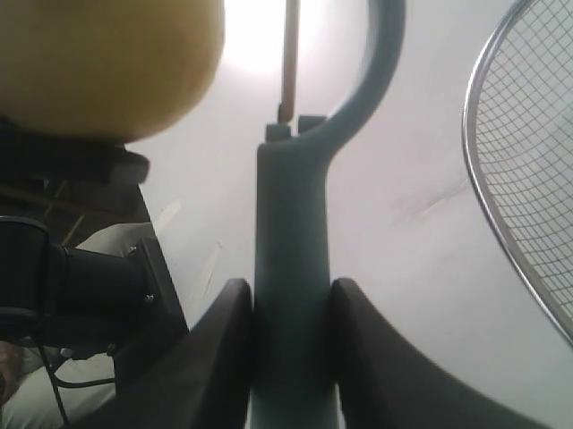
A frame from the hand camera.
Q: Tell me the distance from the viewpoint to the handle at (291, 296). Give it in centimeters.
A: 10.2 cm
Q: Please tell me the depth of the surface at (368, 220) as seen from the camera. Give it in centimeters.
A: 32.3 cm
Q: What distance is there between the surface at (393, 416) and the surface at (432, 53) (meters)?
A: 0.318 m
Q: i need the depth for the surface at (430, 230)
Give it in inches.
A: 11.4 in
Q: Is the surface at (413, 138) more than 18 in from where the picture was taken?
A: no
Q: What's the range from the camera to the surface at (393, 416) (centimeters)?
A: 6.1 cm
